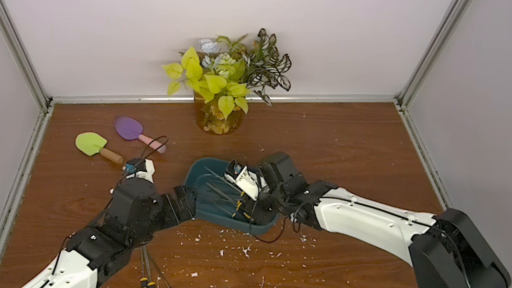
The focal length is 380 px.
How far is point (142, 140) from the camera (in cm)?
113.1
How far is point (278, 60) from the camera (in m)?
0.977
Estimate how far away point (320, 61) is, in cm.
115.2
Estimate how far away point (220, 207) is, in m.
0.980
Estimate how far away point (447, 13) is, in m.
1.016
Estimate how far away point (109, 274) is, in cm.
57.5
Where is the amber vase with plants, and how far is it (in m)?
(224, 72), 1.038 m
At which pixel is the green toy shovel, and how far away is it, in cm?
(92, 144), 112.6 cm
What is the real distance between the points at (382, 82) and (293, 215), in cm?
75.4
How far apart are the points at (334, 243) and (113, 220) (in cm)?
57.8
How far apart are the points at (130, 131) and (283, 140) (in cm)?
46.5
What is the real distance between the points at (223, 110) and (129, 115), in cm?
35.2
